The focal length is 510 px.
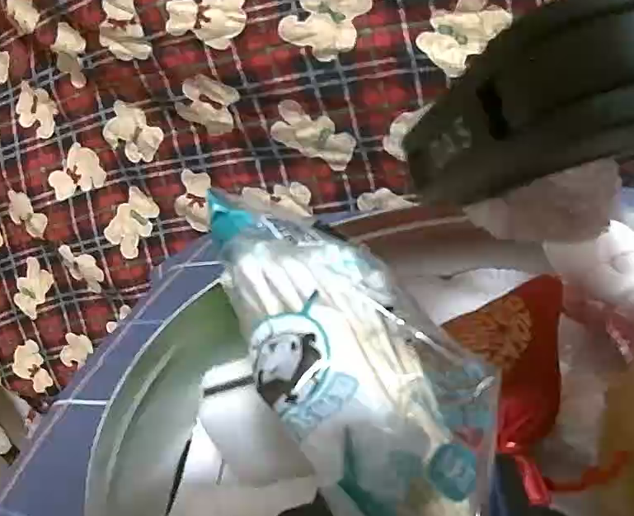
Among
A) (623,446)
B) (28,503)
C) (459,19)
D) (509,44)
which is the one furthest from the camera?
(459,19)

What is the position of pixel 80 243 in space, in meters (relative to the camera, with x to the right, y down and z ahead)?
(-0.294, -0.027, 0.577)

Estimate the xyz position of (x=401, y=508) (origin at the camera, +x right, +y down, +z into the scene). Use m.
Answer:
(0.015, 0.047, 0.086)

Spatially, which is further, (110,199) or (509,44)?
(110,199)

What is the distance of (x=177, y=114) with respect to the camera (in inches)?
18.83

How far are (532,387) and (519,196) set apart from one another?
0.219 feet

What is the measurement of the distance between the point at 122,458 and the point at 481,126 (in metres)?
0.167

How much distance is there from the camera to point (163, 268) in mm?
549

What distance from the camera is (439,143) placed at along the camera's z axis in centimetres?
9.6

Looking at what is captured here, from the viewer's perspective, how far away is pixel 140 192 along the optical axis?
544 mm

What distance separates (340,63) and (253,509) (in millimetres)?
353

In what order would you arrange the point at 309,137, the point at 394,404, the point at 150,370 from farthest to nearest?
the point at 309,137 → the point at 150,370 → the point at 394,404

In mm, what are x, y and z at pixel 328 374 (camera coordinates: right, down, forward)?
(2, 22, 94)

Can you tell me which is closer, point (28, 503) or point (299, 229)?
point (299, 229)

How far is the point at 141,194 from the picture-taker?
1.786 ft

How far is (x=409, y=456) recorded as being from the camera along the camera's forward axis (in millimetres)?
90

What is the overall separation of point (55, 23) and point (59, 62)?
5.8cm

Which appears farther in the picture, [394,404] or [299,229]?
[299,229]

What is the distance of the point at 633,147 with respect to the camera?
0.193 ft

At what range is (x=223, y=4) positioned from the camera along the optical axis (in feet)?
1.292

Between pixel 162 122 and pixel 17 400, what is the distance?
49.4 cm

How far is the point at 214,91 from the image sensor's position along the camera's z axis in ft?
1.462

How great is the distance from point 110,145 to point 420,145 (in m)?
0.501
